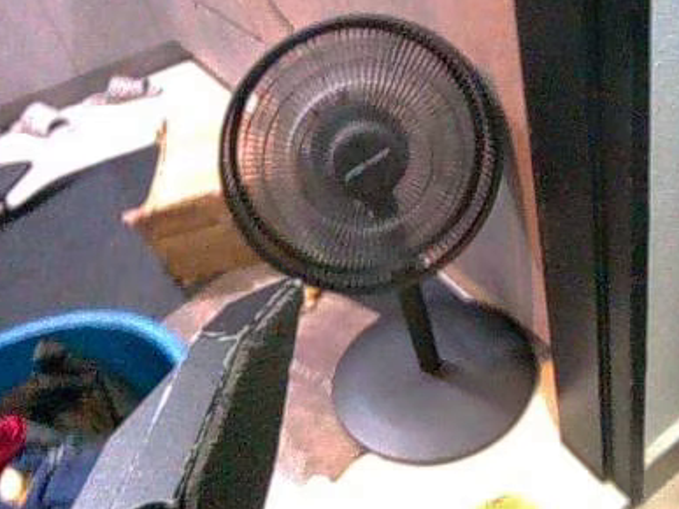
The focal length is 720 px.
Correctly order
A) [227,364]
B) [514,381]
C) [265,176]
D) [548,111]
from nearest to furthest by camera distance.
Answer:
[227,364], [548,111], [265,176], [514,381]

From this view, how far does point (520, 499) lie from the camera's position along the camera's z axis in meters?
0.911

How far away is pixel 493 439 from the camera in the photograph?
39.04 inches

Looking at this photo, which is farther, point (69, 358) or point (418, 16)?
point (418, 16)

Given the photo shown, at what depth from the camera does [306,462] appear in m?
1.078

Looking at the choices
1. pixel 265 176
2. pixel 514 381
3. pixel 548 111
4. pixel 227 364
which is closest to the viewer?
pixel 227 364

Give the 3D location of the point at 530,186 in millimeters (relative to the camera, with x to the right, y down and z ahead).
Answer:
(237, -83, 870)

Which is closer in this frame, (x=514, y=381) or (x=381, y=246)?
(x=381, y=246)

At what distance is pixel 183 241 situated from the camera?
56.51 inches

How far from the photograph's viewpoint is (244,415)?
0.088 meters

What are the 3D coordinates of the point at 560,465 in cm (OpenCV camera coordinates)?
(29.7, 28.4, 95.3)

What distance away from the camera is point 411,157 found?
0.818 meters

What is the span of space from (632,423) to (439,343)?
388 mm

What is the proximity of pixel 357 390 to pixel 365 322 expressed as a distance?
0.553ft

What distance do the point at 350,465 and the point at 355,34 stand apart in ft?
1.972

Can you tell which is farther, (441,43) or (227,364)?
(441,43)

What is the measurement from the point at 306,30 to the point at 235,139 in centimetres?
14.0

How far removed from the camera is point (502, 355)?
1105mm

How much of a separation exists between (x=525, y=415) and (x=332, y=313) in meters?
0.418

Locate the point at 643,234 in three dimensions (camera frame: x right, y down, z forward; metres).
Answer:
(0.282, -0.018, 0.643)

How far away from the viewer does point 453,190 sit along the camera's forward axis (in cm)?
83.5

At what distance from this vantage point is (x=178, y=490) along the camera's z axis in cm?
7.3

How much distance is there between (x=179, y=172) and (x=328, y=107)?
725 mm
